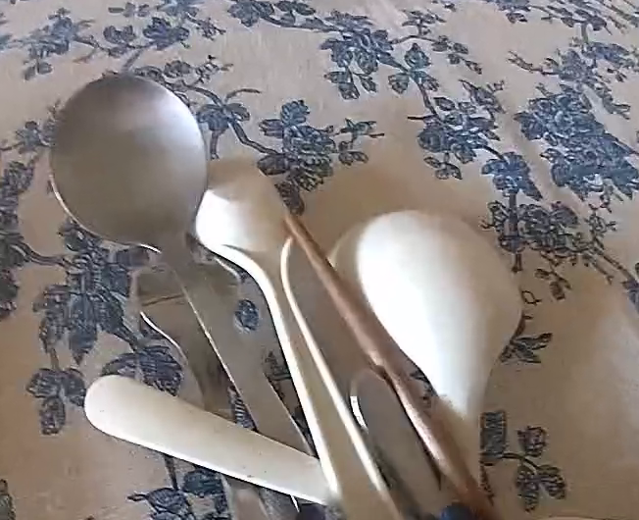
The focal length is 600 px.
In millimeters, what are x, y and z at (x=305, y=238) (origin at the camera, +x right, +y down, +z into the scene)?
(-4, -5, 156)

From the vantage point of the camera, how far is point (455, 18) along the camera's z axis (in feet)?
0.917

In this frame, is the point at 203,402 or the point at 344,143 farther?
the point at 344,143

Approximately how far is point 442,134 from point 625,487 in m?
0.140

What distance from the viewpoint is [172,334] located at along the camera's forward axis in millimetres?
149

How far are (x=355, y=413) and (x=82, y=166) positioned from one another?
0.317ft

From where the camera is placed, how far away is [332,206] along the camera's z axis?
0.191 meters

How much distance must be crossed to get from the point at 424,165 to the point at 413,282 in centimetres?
7.2

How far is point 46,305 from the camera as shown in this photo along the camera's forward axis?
16.1 cm

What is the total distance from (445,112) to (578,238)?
0.074 meters

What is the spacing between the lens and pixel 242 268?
0.510 ft

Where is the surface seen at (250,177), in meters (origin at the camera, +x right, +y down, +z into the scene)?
(-0.020, -0.024, 0.172)

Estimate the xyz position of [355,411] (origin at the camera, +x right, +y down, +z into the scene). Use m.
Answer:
(0.008, 0.034, 0.131)

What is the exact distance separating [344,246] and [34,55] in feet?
0.581

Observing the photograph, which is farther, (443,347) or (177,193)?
(177,193)

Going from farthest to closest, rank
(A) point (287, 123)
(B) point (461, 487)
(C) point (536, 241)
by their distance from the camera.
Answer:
(A) point (287, 123) > (C) point (536, 241) > (B) point (461, 487)

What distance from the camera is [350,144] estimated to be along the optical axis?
0.691 feet

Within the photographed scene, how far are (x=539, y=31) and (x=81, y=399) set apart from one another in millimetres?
273

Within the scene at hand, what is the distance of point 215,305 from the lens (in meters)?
0.152

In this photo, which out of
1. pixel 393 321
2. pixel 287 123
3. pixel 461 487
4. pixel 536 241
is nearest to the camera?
pixel 461 487

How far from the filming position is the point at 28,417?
14.0 cm

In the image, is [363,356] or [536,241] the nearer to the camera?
[363,356]

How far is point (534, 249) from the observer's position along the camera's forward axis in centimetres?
19.0
